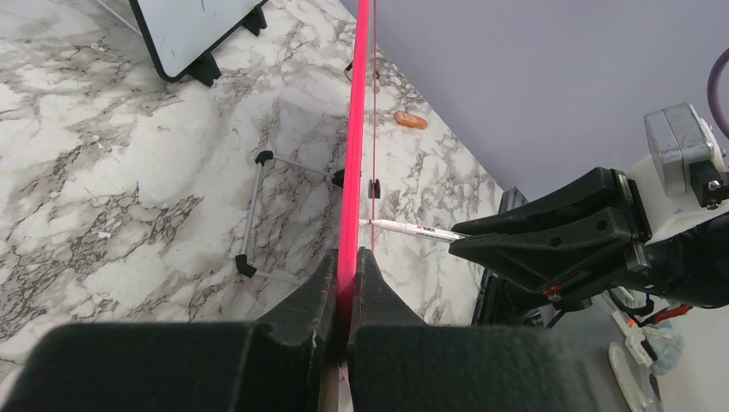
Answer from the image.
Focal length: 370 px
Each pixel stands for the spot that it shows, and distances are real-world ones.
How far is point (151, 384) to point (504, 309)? Roughly 629 millimeters in a straight line.
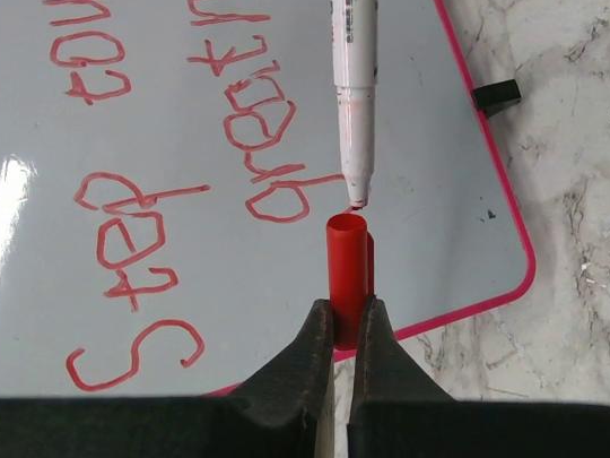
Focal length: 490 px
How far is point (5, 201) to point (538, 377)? Roughly 320 millimeters in a straight line.
